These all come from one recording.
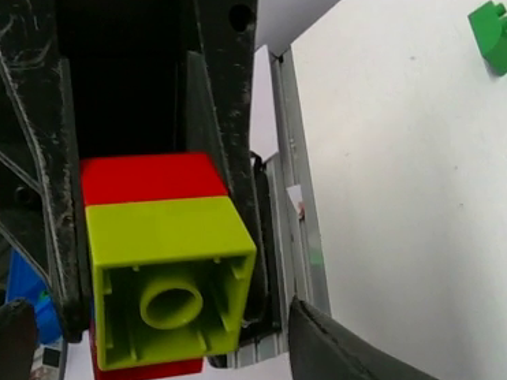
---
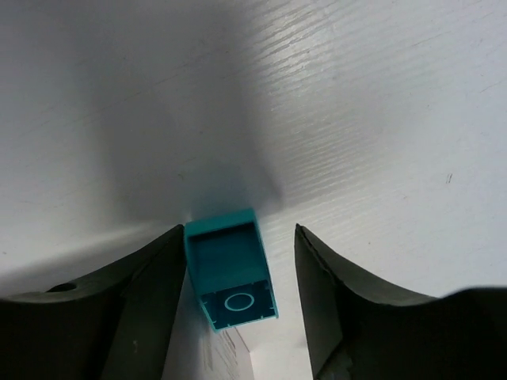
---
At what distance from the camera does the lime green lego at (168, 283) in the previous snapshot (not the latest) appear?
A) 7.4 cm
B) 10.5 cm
B)
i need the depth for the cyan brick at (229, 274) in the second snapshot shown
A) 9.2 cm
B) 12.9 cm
B)
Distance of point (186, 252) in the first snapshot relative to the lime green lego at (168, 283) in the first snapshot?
0.8 cm
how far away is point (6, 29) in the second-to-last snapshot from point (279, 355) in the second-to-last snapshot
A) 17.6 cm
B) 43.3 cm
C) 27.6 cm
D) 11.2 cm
B)
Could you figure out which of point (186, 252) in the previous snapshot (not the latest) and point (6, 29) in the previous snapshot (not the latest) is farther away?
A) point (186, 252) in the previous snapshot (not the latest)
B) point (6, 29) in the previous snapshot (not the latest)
B)
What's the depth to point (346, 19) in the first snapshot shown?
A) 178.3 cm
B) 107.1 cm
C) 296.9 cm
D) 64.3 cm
D)
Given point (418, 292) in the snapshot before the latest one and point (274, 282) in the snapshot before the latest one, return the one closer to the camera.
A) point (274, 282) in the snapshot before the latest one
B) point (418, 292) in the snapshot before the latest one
B)
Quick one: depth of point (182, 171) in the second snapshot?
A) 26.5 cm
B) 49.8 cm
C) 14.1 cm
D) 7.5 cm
C)
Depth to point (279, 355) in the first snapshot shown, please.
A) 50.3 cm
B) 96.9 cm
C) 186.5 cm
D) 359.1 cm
A)
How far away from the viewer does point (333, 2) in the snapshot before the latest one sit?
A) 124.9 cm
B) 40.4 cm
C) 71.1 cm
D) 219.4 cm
C)
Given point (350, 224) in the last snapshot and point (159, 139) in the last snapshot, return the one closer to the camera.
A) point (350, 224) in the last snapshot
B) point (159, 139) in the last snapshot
B)
